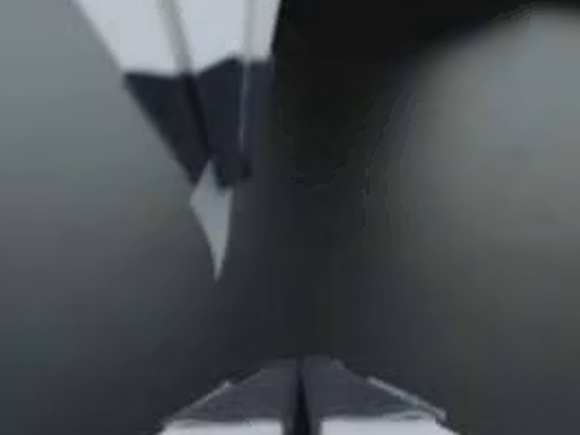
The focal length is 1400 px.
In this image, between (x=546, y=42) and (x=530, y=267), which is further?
(x=546, y=42)

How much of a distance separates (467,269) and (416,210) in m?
0.037

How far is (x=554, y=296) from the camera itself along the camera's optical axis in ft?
1.644

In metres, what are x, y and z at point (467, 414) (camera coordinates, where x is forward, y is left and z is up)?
(0.451, -0.058, -0.064)

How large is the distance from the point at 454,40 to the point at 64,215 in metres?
0.213

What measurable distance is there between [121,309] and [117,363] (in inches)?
1.04

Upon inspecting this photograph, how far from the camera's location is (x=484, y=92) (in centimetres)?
60.4

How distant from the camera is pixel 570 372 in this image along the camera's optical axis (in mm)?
470

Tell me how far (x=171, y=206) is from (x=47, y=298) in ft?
0.223

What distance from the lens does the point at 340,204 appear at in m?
0.535

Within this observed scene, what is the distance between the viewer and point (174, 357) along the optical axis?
1.515 feet

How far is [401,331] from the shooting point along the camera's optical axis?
481 mm

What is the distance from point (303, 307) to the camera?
19.16 inches

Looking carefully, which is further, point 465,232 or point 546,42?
point 546,42

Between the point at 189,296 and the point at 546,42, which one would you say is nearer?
the point at 189,296

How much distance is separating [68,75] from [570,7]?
241 mm

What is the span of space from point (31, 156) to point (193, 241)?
0.079 meters

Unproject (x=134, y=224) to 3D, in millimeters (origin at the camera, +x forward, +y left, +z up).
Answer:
(515, 57, -3)

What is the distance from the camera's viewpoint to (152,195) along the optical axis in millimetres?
529

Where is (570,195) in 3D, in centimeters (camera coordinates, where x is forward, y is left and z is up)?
(55.0, -11.0, 0.9)

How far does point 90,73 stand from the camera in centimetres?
59.2
